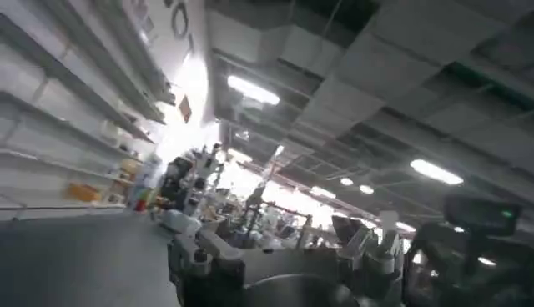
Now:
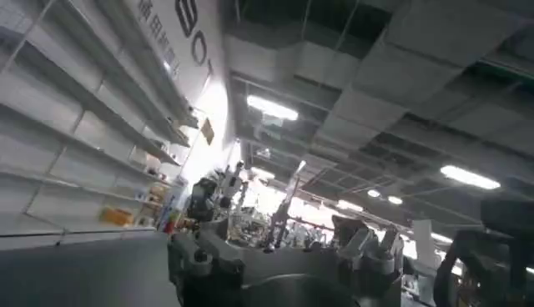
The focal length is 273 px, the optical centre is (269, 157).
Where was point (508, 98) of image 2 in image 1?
[478, 100]
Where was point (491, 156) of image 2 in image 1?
[458, 153]
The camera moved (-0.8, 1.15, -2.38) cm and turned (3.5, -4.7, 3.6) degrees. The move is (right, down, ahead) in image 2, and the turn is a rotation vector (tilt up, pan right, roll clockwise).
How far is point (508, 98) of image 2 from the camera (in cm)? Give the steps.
Same point in image 1: (478, 100)
Lens distortion: small
Corrected for the turn = (478, 100) rotated by (-3.5, 4.7, -3.6) degrees = (509, 99)
Parallax in x = 509 - 508 = 1 px, too small to triangulate
Depth ≈ 321.4 cm
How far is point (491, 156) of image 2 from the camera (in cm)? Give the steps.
Same point in image 1: (458, 153)
Lens distortion: small
Corrected for the turn = (458, 153) rotated by (-3.5, 4.7, -3.6) degrees = (493, 157)
Parallax in x = 493 - 491 = 2 px, too small to triangulate
Depth ≈ 412.7 cm
